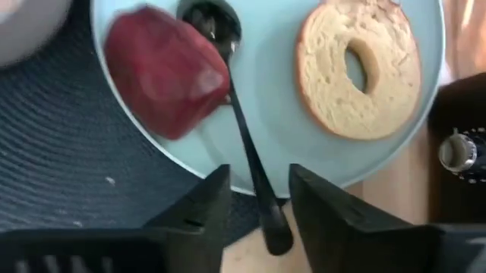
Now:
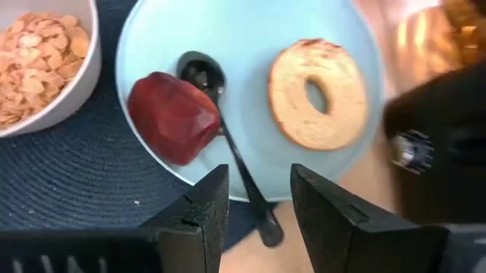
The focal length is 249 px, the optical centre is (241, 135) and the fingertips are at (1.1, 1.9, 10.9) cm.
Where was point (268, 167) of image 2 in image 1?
[285, 154]
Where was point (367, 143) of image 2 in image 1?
[409, 138]
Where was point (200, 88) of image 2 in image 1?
[206, 37]
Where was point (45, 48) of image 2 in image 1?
out of view
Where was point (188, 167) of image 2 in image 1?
[180, 143]
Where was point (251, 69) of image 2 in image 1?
[277, 23]
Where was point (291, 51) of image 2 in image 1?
[333, 4]
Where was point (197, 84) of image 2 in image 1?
[203, 32]
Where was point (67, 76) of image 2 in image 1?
out of view
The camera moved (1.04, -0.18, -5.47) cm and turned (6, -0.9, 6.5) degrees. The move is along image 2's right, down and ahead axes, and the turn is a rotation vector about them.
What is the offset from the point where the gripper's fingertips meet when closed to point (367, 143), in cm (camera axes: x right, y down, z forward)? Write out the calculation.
Match in image 1: (409, 138)
Lens distortion: small
With the camera's turn undone = (409, 138) rotated by (-6, 0.9, -6.5) degrees = (416, 145)
Shift in x = 416 - 367 = 49 px
Pixels from centre = 416 - 241 = 175 px
Depth = (focal length × move right - pixels from centre × move ahead) / shift = (249 × 1.04 - 175 × (-5.47)) / 49 = (258.96 - (-957.25)) / 49 = 1216.21 / 49 = 24.8 cm
Right of the camera ≈ 12.7 cm
Down from the camera ≈ 0.8 cm
Offset = (right, down, depth) - fingertips = (12.7, 0.8, 24.8) - (1.1, 1.9, 10.9) = (11.6, -1.1, 13.9) cm
Between the fingers? no
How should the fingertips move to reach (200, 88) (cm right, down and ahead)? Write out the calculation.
Match in image 1: (206, 37)
Lens distortion: small
With the camera's turn undone = (206, 37) rotated by (-6, 0.9, -6.5) degrees = (202, 70)
Shift in y = 70 - 88 = -18 px
Pixels from centre = 70 - 135 = -65 px
Depth = (focal length × move down - pixels from centre × move ahead) / shift = (249 × (-0.18) - (-65) × (-5.47)) / (-18) = (-44.82 - 355.55) / (-18) = -400.37 / (-18) = 22.2 cm
Right of the camera = (x - centre x) × depth / focal length = (200 - 241) × 22.2 / 249 = -3.7 cm
Down from the camera = (y - centre y) × depth / focal length = (88 - 135) × 22.2 / 249 = -4.2 cm
Offset = (right, down, depth) - fingertips = (-3.7, -4.2, 22.2) - (1.1, 1.9, 10.9) = (-4.8, -6.1, 11.3) cm
Between the fingers? no
